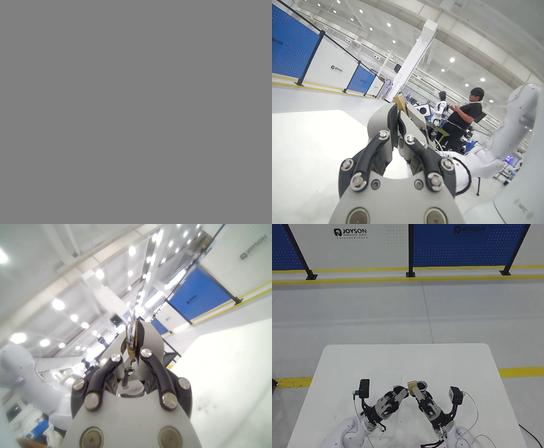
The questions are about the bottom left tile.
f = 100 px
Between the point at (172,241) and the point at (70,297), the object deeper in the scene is the point at (172,241).
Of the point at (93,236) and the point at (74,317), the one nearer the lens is the point at (93,236).
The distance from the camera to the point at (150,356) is 0.08 m.
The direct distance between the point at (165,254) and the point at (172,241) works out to 0.52 m.
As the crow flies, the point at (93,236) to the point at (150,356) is 3.35 m.
